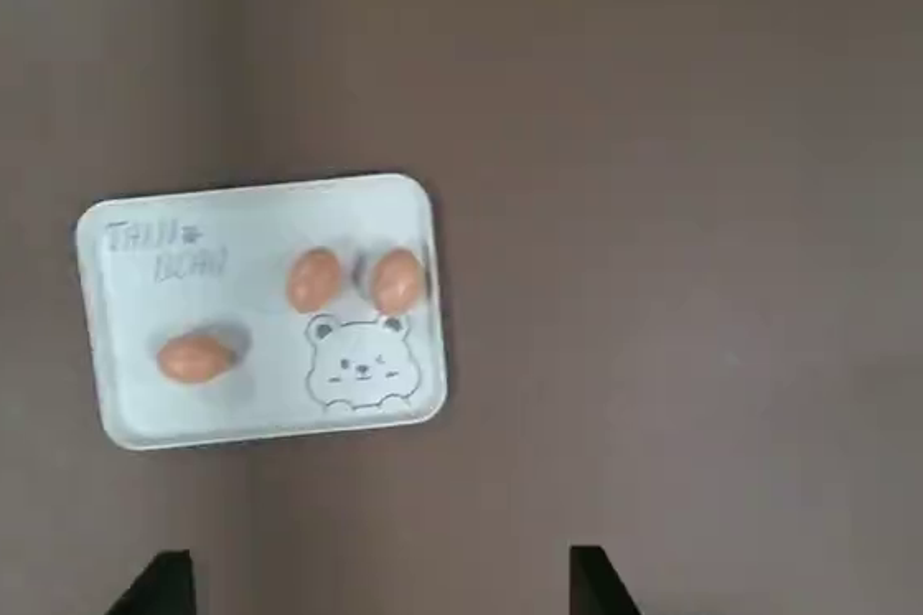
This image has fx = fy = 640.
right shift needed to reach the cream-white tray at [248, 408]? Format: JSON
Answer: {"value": false}
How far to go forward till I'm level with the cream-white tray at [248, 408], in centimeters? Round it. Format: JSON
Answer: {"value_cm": 41}
